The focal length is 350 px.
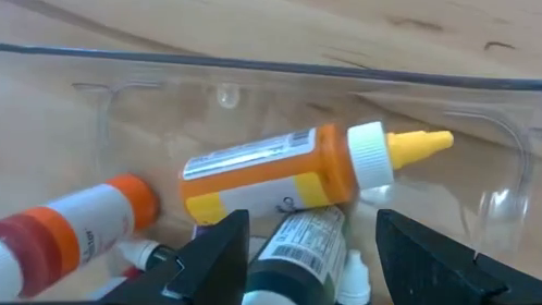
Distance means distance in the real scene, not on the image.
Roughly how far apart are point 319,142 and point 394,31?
0.207ft

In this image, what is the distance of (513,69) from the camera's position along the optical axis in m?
0.15

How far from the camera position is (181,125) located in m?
0.20

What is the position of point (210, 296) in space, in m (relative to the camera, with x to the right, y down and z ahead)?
(-0.011, 0.027, 0.066)

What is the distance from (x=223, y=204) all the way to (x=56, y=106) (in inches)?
5.61

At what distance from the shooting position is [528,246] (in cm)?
15.7

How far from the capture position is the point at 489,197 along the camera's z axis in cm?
15.9

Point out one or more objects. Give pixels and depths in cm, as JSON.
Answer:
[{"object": "orange bottle", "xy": [278, 175], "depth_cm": 14.9}, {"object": "dark bottle", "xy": [294, 268], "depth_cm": 12.0}]

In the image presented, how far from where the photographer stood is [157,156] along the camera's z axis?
21.2 centimetres

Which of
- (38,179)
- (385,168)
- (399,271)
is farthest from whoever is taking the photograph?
(38,179)

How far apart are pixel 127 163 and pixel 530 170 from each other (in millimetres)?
213

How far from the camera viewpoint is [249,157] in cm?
15.5

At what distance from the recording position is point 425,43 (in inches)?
6.15

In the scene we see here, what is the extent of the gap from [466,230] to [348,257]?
5.8 cm

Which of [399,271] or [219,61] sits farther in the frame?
[219,61]

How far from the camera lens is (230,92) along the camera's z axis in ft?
0.62

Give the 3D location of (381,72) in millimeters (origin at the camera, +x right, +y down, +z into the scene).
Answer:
(51, -37, 164)

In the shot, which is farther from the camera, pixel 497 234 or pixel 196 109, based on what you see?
pixel 196 109
